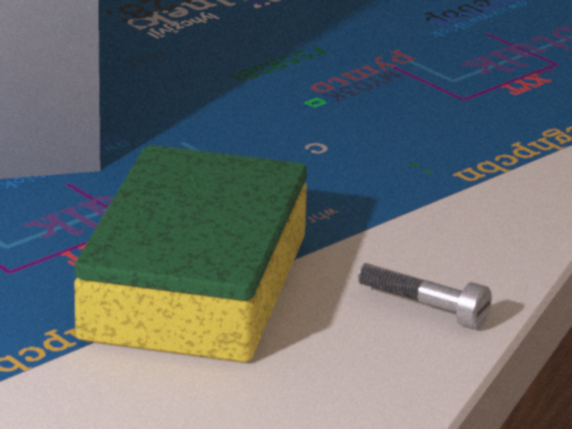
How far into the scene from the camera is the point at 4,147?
0.871 m

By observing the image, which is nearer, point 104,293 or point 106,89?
point 104,293

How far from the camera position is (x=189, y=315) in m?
0.759

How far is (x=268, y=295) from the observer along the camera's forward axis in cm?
78.0

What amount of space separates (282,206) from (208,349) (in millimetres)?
64

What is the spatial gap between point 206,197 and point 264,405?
0.304ft

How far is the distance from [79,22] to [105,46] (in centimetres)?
13.4

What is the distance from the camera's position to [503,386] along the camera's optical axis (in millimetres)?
778

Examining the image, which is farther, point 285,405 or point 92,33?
point 92,33

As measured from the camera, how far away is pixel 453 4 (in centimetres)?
103.9

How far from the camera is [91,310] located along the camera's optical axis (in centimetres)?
76.6

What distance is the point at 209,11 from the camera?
40.34 inches

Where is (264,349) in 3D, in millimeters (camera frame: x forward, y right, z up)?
(774, -7, -45)

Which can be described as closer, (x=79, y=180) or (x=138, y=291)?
(x=138, y=291)

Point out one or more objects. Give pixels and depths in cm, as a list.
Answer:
- bolt (433, 293): 79.0 cm

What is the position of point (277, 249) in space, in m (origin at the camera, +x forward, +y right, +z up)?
(0.788, -0.003, -0.012)

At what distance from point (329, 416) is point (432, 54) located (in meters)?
0.288

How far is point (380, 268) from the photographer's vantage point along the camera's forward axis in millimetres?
802
